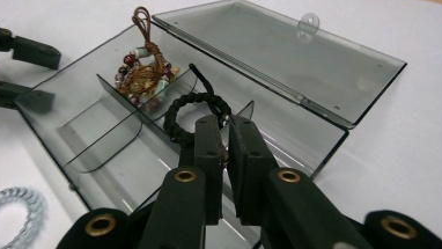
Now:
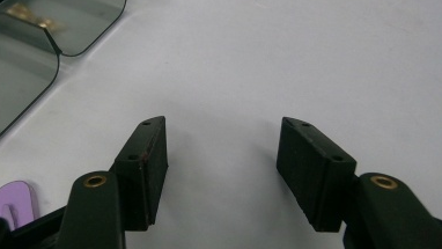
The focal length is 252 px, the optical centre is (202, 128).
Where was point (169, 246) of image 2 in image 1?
out of view
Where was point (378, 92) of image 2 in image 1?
out of view
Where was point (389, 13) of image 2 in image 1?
out of view
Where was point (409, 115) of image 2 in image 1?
out of view
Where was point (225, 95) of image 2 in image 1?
out of view
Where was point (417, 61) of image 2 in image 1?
out of view
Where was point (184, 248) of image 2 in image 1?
out of view
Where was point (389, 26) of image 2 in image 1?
out of view
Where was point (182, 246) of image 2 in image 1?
out of view
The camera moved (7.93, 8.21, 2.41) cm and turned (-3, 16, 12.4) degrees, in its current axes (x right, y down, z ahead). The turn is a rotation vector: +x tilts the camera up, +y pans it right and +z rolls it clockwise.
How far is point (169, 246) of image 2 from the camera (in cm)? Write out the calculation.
Match in image 1: out of view, so can't triangulate
Estimated depth ≈ 9.2 cm
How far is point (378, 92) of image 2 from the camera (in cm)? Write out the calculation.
Match in image 1: out of view, so can't triangulate
Estimated depth ≈ 12.8 cm
